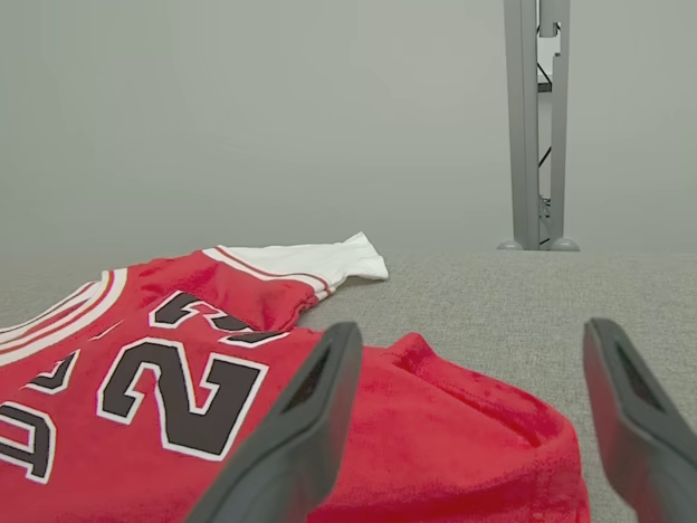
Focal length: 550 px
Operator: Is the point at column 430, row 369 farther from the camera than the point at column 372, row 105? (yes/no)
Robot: no
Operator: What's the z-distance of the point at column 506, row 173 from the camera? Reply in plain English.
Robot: The estimated depth of the point at column 506, row 173 from the camera is 26.5 inches.
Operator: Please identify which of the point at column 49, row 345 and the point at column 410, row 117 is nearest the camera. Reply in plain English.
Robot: Of the two, the point at column 49, row 345 and the point at column 410, row 117, the one nearest the camera is the point at column 49, row 345.
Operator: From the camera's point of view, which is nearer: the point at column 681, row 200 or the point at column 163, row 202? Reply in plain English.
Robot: Checking the point at column 681, row 200 against the point at column 163, row 202, the one with less depth is the point at column 681, row 200.
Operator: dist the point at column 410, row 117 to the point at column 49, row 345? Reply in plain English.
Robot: Going straight from the point at column 410, row 117 to the point at column 49, row 345 covers 18.3 inches.
